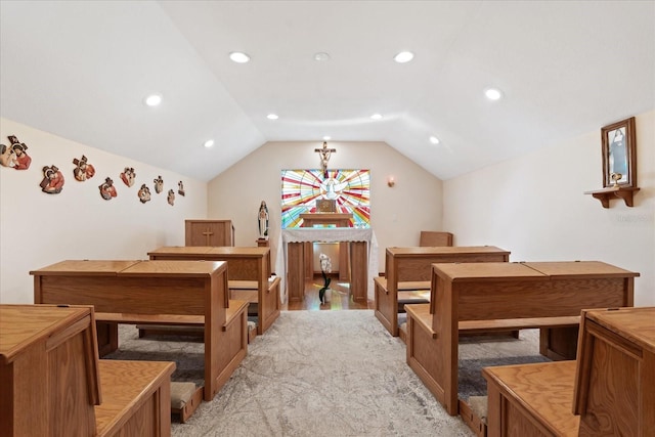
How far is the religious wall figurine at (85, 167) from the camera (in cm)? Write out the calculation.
Edge pixels: (83, 154), (83, 181)
Actual size ~ 25.7 cm
Apparent size = 181 - 154 = 27 px
Focal length ~ 310 px
Distance from the camera = focal length * actual size / apparent size = 310 * 25.7 / 27 = 295.1 cm
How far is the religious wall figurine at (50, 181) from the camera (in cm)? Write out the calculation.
Edge pixels: (52, 165), (51, 194)
Actual size ~ 24.2 cm
Apparent size = sqrt((52 - 51)**2 + (194 - 165)**2) = 29 px
Distance from the camera = focal length * actual size / apparent size = 310 * 24.2 / 29 = 258.7 cm
